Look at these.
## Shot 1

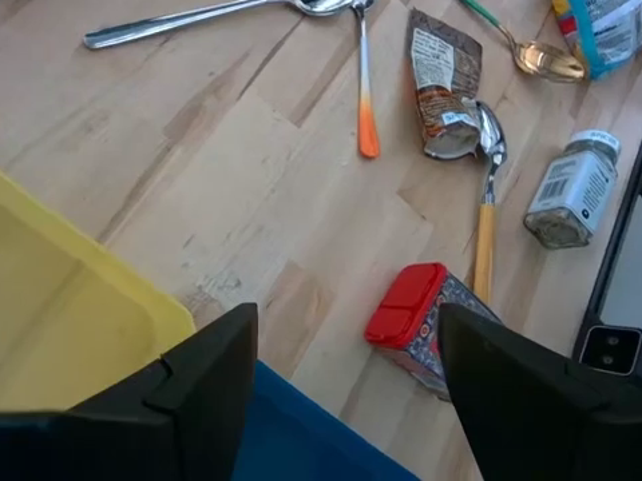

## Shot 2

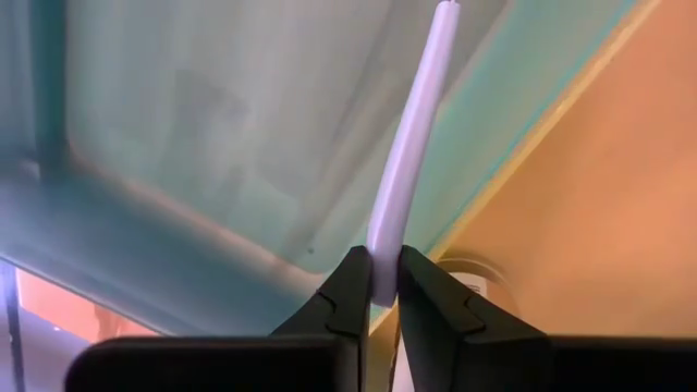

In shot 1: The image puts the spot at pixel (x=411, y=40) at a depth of 36 centimeters.
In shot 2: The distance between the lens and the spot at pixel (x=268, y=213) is 20 centimeters.
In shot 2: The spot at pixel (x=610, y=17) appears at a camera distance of 12 centimeters.
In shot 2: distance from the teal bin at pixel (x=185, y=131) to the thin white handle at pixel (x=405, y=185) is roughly 13 centimeters
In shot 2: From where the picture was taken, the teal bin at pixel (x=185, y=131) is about 18 centimeters away.
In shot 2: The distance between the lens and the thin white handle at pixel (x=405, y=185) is 10 centimeters.
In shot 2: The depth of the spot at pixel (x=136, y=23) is 16 centimeters.
